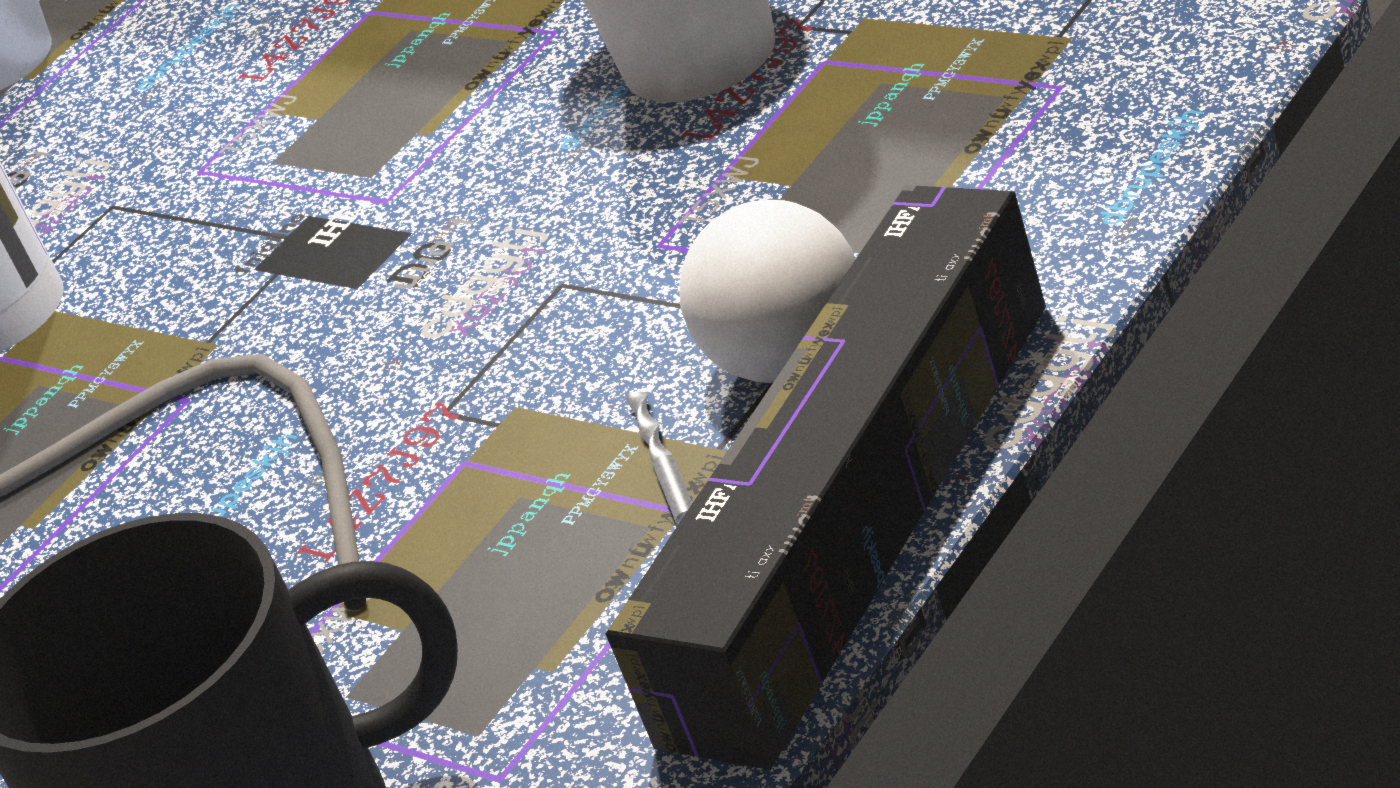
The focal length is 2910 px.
need distance the ball seen at (760, 284) to the mug seen at (170, 633)
a: 10 centimeters
b: 41 centimeters
c: 82 centimeters
d: 20 centimeters
d
need distance point (635, 667) to the box seen at (828, 478)
a: 1 centimeter
b: 2 centimeters
c: 4 centimeters
d: 7 centimeters
d
need distance point (998, 713) to point (1192, 305)
a: 10 centimeters
b: 19 centimeters
a
need distance point (944, 213) to point (709, 173)
a: 10 centimeters
b: 16 centimeters
b
need distance point (278, 677) to point (861, 144)
a: 57 centimeters
b: 20 centimeters
c: 34 centimeters
c
From where this photo was taken, how far away is the mug seen at (170, 633)?
a: 83 centimeters
b: 41 centimeters
c: 58 centimeters
a
Estimate how far from the lens the ball seen at (760, 284) is.
a: 88 centimeters
b: 42 centimeters
a
Please report the distance between the lens and the box seen at (828, 478).
a: 80 centimeters
b: 18 centimeters
c: 8 centimeters
d: 38 centimeters
a
